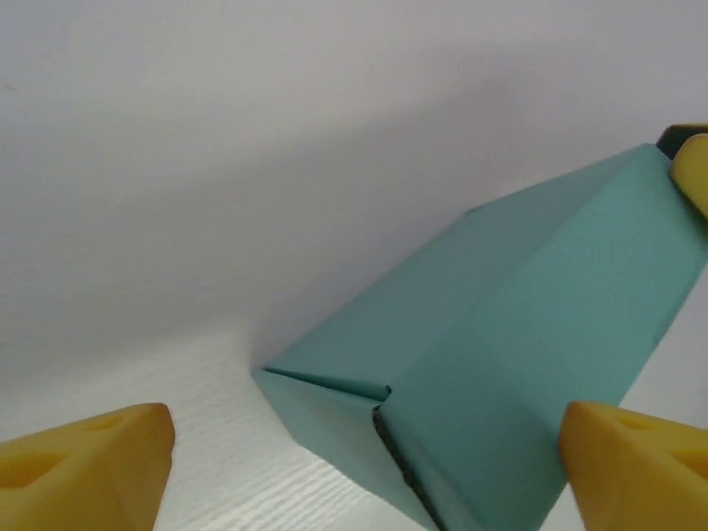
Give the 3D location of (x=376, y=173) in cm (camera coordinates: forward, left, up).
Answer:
(22.1, -1.3, 4.7)

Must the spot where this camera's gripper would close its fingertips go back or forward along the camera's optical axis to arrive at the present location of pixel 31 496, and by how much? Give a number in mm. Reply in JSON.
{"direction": "back", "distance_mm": 34}

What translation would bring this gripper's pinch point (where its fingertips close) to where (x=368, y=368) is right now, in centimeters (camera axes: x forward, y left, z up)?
(1.2, -0.2, 1.0)

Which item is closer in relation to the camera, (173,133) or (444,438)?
(444,438)

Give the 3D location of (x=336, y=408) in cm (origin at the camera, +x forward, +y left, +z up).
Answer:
(11.1, 0.4, -3.7)

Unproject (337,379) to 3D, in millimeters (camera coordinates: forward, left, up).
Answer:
(112, 3, -29)

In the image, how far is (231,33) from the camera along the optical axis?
0.632ft

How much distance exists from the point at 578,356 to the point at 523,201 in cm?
8.9

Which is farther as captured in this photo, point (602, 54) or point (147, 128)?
point (602, 54)

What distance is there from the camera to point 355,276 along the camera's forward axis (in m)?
0.21

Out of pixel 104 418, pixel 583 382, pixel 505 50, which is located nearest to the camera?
pixel 104 418

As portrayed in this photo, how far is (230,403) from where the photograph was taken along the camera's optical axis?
0.17 metres

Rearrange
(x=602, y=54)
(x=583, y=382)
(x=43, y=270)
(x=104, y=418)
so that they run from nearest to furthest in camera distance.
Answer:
(x=104, y=418) → (x=583, y=382) → (x=43, y=270) → (x=602, y=54)

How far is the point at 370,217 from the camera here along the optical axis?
0.21 meters

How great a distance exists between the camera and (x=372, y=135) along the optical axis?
0.728 feet

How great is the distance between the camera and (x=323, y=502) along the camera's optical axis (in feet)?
0.61

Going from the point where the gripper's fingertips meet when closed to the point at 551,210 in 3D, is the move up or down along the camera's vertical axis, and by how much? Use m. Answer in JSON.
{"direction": "up", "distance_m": 0.053}

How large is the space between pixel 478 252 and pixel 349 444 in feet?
0.25

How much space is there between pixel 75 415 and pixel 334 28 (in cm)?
20.6

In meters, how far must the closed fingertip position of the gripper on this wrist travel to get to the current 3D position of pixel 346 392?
0.02

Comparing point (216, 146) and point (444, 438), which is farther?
point (216, 146)

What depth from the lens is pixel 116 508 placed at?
7.5cm

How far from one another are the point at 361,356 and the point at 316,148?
12.1cm

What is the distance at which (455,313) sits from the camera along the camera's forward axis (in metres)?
0.11

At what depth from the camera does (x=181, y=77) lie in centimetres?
18.0

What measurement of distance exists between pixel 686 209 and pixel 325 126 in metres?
0.15
